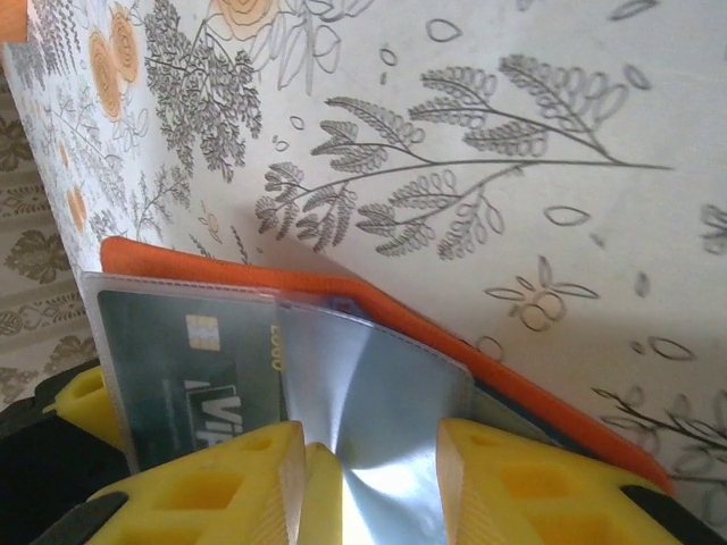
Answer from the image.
Aligning the claw with the empty sleeve @ 364,387 in the gripper's frame takes 0.002 metres to the left and 0.001 metres up.
Ignoring sideways offset, the empty sleeve @ 364,387 is ahead of the fingertips along the tool axis by 0.016 metres.
